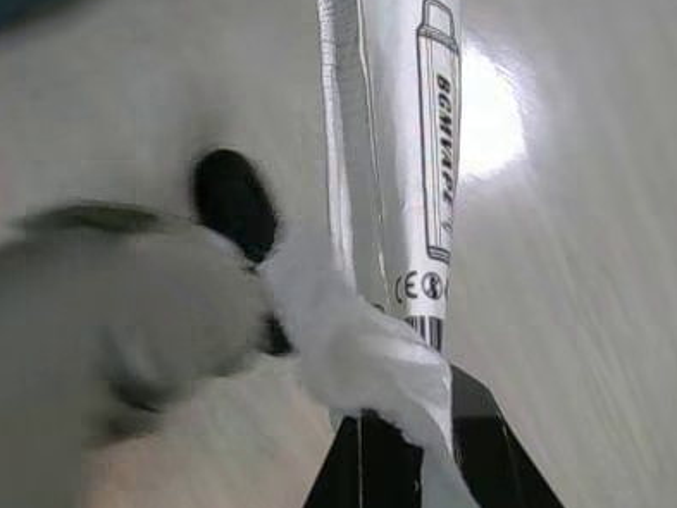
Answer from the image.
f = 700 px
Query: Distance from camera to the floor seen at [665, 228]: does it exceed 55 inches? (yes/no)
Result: no
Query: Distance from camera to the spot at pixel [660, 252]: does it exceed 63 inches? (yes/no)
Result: no
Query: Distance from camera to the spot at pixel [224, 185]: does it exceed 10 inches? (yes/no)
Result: yes
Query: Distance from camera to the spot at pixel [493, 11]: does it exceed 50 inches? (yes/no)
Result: no
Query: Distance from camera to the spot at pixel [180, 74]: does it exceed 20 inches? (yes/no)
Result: yes
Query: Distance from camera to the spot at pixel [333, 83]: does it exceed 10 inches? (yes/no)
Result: no
